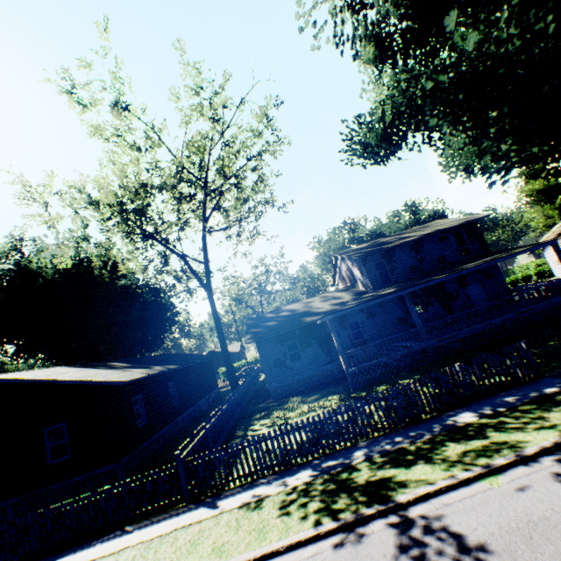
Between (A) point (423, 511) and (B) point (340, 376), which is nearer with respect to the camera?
(A) point (423, 511)

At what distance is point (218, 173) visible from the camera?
27656 mm

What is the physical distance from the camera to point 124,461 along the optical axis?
42.9 feet

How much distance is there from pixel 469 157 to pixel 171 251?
2998cm

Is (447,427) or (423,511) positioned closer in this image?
(423,511)

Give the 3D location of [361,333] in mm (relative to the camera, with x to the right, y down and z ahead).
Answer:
(6301, 4121, 21797)

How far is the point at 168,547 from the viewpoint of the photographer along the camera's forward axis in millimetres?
6930

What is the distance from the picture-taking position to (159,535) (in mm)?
7637

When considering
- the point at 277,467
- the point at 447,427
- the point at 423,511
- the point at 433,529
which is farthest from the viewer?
the point at 277,467

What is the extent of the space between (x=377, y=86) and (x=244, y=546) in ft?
75.5

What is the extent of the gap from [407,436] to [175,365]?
16.1m

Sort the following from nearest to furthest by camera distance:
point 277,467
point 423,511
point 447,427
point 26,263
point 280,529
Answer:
point 423,511, point 280,529, point 447,427, point 277,467, point 26,263

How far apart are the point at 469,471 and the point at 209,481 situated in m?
7.50

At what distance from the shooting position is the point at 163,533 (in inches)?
301

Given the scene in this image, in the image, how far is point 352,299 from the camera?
22562mm

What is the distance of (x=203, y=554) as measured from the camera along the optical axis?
625 centimetres

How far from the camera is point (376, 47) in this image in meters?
16.5

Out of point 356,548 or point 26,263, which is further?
point 26,263

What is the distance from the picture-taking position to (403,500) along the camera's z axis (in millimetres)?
5863

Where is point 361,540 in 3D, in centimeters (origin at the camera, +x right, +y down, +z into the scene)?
(154, 495, 534)

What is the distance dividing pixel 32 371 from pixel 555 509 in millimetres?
21315

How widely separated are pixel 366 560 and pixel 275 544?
6.40 feet

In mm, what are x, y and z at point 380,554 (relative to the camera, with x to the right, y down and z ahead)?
(1753, 4784, 4898)
